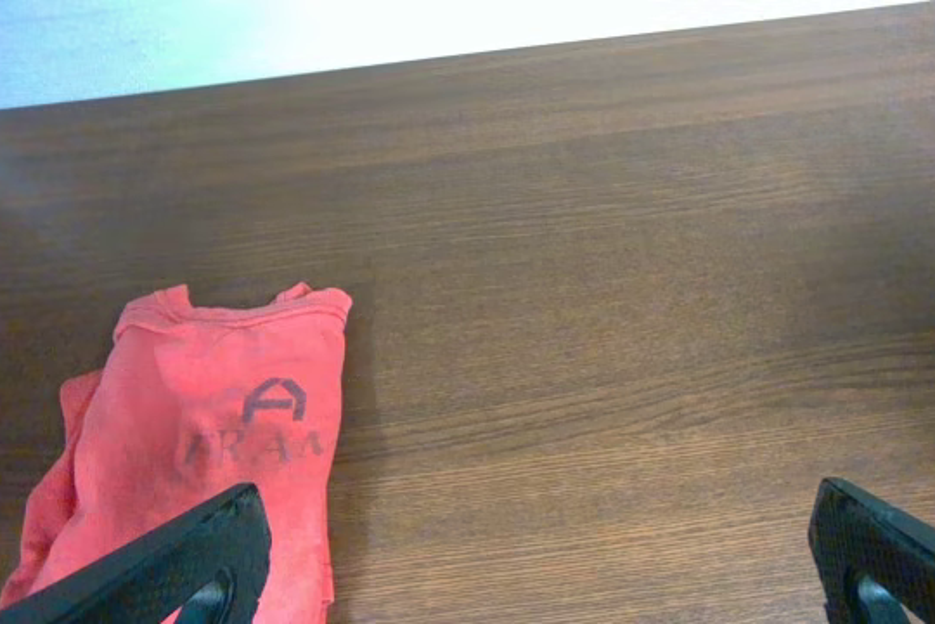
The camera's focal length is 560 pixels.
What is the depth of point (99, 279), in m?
0.434
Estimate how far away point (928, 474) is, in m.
0.330
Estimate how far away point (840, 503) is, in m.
0.087
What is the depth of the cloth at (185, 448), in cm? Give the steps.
Physical size ≈ 15.9 cm
Edge pixels: (66, 441), (331, 458)
Size in the image = √((331 − 66)² + (458 − 441)²) = 266 px
Depth = focal length × physical size / size in the image = 560 × 15.9 / 266 = 33.5 cm
